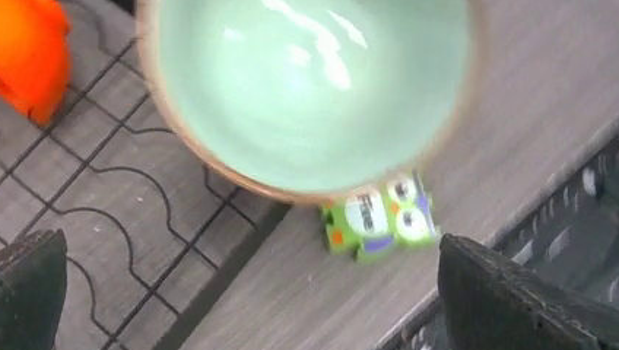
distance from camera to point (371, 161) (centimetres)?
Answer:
23.7 cm.
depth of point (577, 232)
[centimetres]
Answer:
42.3 cm.
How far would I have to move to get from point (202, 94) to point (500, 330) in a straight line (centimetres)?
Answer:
15.4 cm.
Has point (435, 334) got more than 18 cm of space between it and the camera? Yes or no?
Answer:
Yes.
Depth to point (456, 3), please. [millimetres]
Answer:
233 mm.
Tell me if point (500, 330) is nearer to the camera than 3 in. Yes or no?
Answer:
No.
